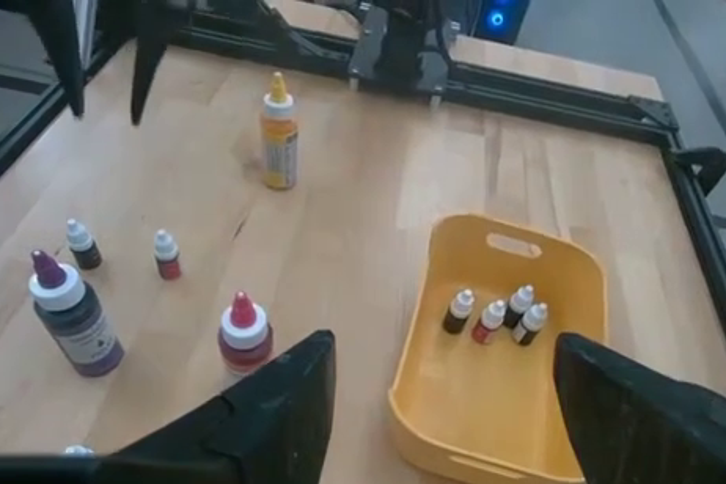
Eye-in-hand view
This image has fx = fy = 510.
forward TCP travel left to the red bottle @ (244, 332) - 0.18 meters
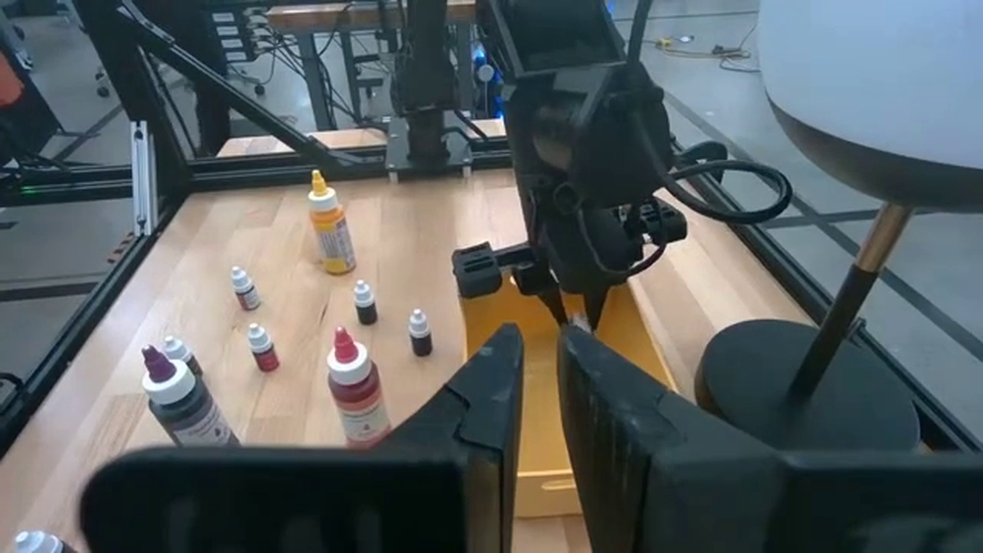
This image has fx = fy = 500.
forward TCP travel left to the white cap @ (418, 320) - 0.31 meters
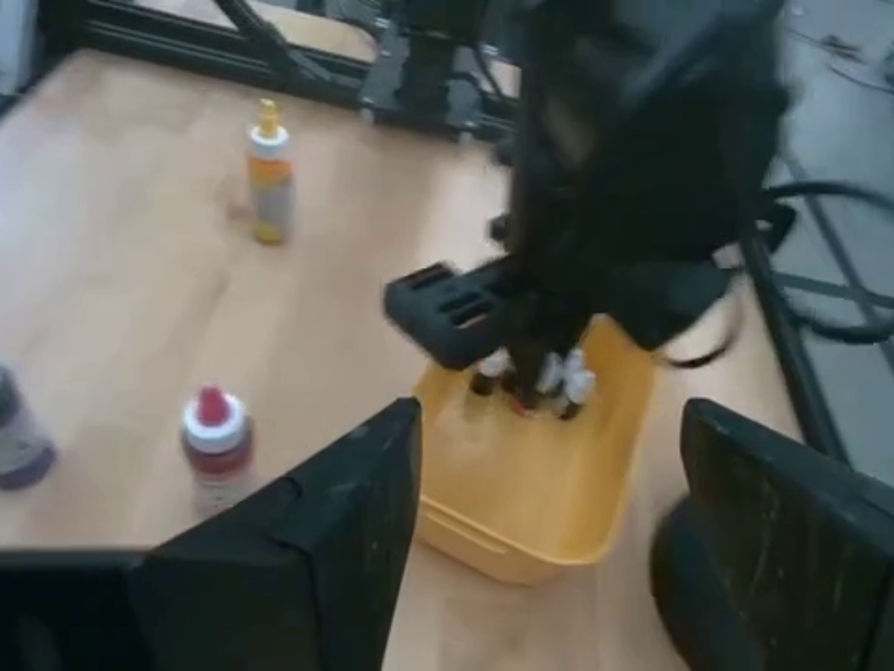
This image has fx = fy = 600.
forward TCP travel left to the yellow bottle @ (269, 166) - 0.36 meters
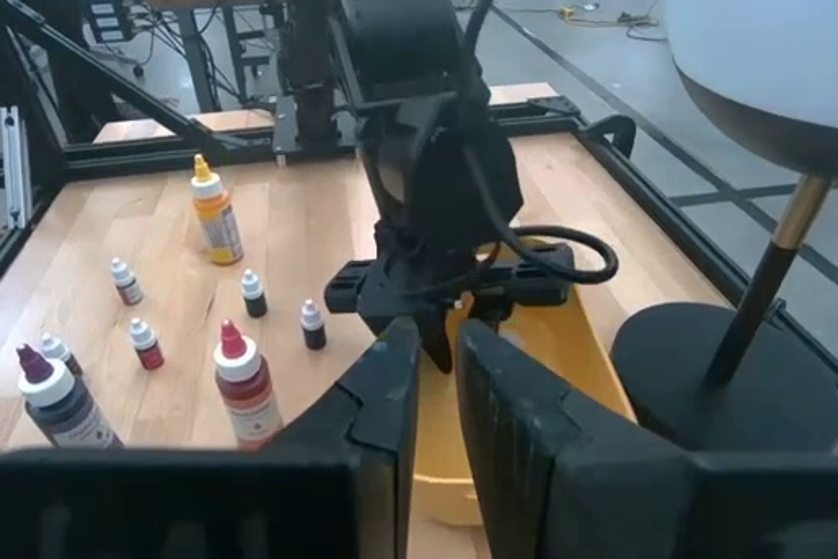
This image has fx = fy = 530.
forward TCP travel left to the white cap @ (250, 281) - 0.36 meters
